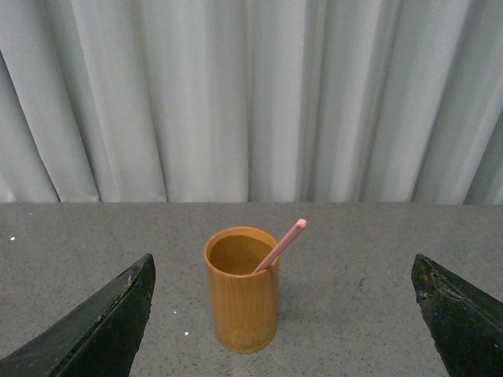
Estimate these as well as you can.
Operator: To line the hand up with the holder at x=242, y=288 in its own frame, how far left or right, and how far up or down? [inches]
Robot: 0.7in left, 6.8in down
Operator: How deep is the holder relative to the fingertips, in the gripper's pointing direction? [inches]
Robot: around 5.9in
